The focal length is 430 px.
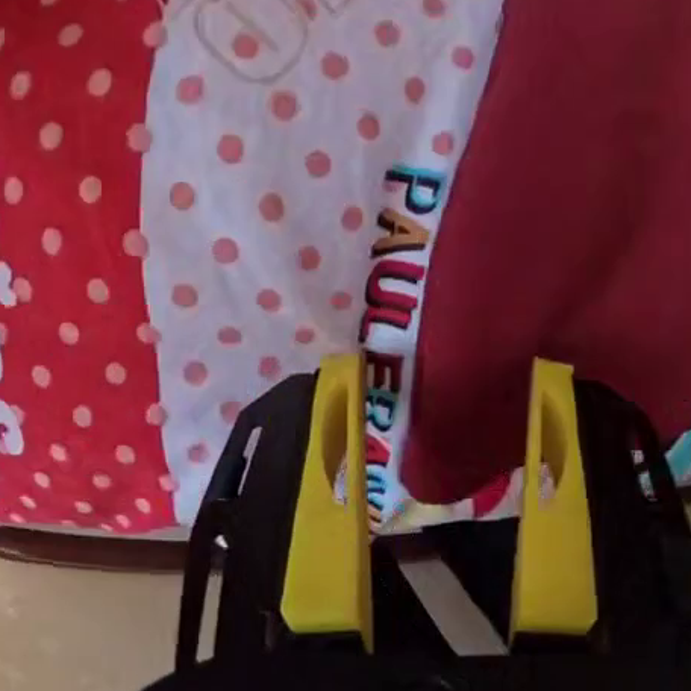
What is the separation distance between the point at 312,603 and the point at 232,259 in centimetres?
10.4

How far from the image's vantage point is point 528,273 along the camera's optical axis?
14.6 cm

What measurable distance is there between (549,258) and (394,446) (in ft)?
0.313

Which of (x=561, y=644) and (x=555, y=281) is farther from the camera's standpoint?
(x=555, y=281)

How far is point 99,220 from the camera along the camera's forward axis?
12.5cm

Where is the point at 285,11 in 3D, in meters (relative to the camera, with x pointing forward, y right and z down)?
(0.112, -0.025, -0.104)

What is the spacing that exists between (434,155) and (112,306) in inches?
4.63

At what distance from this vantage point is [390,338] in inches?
6.01

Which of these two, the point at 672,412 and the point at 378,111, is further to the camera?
the point at 672,412

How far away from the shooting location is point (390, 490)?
0.176 m

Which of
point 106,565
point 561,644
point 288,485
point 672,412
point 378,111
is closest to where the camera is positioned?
point 561,644

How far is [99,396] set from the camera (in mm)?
146

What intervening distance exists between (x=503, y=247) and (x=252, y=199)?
0.086 metres

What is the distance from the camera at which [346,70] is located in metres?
0.122

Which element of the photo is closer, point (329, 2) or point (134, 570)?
point (329, 2)

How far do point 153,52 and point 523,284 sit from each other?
0.149 metres

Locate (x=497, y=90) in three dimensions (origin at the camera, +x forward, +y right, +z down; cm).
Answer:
(12.5, 4.7, -8.9)

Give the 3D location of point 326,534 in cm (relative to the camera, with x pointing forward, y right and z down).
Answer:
(7.6, -0.5, 3.5)

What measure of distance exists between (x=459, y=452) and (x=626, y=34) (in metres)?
0.189

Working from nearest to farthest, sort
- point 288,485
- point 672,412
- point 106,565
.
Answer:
1. point 288,485
2. point 672,412
3. point 106,565

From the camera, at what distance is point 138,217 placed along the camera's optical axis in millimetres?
127

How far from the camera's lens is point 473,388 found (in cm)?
16.0

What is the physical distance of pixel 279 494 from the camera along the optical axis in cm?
8.4
